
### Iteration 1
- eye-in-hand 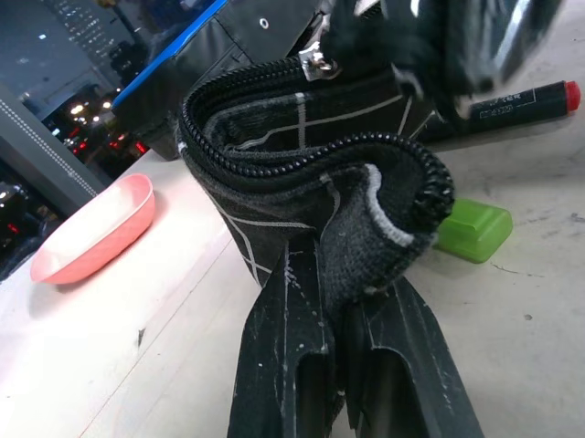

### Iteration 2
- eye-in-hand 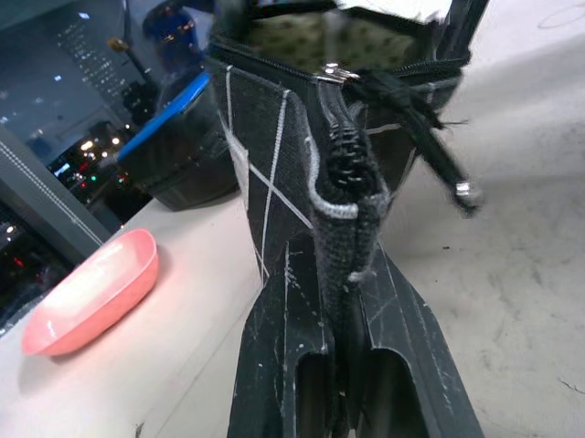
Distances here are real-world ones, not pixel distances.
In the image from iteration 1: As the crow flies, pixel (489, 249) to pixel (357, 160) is 110 millimetres.
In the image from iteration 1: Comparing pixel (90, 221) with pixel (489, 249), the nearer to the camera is pixel (489, 249).
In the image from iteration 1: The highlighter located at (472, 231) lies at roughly 153 millimetres from the camera.
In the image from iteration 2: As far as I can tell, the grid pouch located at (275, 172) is 120 millimetres from the camera.
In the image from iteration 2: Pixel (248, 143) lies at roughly 132 millimetres from the camera.
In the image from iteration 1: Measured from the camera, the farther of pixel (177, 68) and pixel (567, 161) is pixel (177, 68).
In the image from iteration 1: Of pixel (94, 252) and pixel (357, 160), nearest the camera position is pixel (357, 160).
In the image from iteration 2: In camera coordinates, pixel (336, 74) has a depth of 83 millimetres.
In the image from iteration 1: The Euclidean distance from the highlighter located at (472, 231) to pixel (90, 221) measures 407 millimetres.
